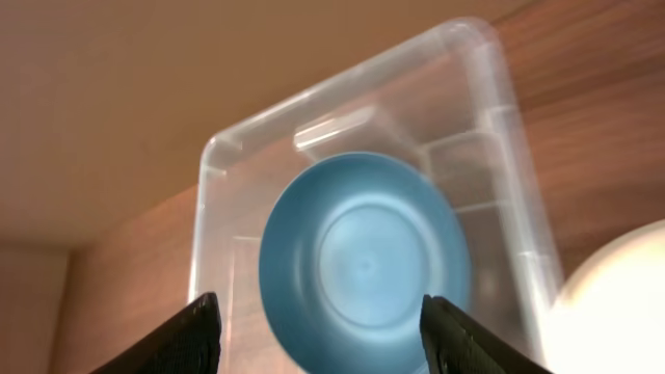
The blue bowl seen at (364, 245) and the container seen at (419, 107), which one is more close to the robot fingers?
the blue bowl

